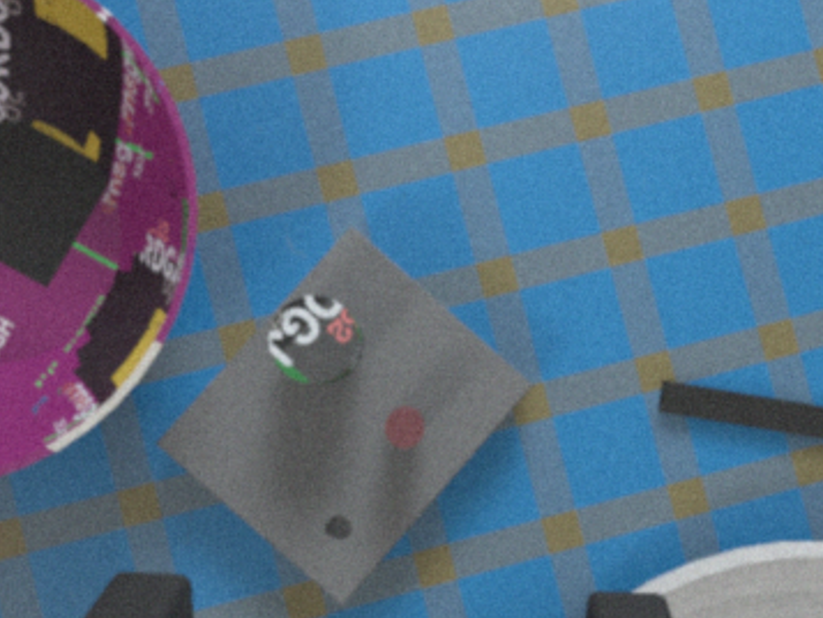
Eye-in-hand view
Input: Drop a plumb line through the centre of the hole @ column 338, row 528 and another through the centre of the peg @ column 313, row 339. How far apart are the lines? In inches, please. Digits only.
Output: 2.3
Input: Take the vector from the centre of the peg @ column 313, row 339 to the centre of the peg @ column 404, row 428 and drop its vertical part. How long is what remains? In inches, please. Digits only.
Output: 1.4
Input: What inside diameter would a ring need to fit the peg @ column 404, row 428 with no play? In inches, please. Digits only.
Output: 0.5
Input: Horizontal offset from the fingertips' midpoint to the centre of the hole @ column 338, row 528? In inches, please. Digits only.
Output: 1.0
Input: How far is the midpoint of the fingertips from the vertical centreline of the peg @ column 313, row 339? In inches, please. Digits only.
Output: 2.0
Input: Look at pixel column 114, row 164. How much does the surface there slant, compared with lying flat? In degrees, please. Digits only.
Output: 46
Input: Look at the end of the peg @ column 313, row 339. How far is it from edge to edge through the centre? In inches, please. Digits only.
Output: 1.0
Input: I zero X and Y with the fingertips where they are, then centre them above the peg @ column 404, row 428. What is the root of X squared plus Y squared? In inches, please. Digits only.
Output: 0.7
